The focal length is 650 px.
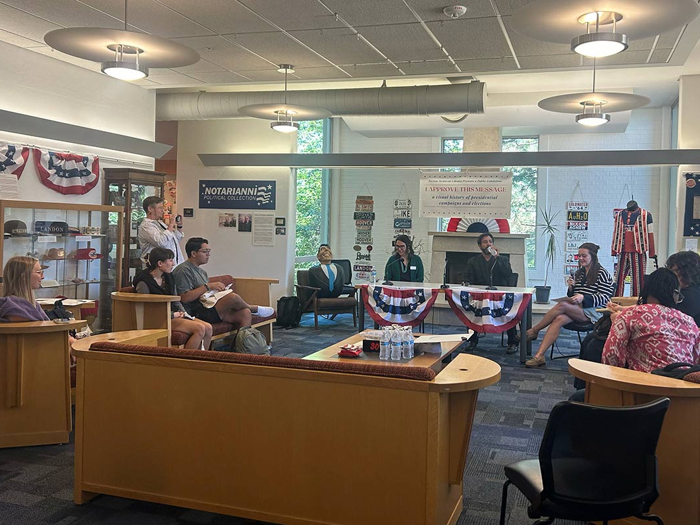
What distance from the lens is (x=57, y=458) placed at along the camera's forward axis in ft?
13.3

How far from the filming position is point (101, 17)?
5871 millimetres

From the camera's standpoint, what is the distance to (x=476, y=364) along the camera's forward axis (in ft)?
10.3

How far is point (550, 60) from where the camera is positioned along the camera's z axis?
676 cm

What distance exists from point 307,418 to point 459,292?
4.33m

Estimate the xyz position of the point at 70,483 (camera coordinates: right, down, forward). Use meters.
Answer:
(-1.58, 1.25, 3.67)

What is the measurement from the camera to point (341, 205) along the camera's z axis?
40.1ft

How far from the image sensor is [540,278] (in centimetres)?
1099

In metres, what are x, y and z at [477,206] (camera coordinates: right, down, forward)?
(1.86, -0.82, 9.40)

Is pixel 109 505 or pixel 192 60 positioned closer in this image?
pixel 109 505

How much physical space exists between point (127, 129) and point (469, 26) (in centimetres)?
471

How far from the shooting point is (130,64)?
513 cm

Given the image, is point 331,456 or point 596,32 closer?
point 331,456

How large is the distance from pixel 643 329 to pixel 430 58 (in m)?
4.41

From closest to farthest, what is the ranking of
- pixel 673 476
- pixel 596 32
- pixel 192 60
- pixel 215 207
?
pixel 673 476 < pixel 596 32 < pixel 192 60 < pixel 215 207

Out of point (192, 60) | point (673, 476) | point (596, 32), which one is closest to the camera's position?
point (673, 476)

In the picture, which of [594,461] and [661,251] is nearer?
[594,461]

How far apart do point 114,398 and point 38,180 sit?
4.62m

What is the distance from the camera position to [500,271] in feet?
26.1

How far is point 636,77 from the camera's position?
8.62m

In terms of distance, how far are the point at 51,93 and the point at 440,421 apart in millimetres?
6356

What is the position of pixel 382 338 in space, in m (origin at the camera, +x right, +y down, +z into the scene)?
(0.24, 0.56, 4.71)

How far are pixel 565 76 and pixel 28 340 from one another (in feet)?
24.2
